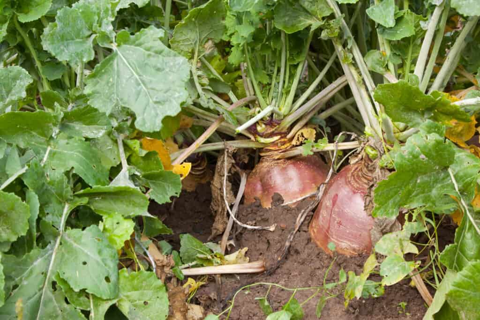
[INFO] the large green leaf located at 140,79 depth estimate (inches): 36.0
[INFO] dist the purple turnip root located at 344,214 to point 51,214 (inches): 15.2
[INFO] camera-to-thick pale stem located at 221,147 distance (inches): 44.7
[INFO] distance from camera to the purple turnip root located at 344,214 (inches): 39.9
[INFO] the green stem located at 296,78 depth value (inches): 44.2
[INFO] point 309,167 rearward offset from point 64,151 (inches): 7.9
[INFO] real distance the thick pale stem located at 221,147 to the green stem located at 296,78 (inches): 6.1
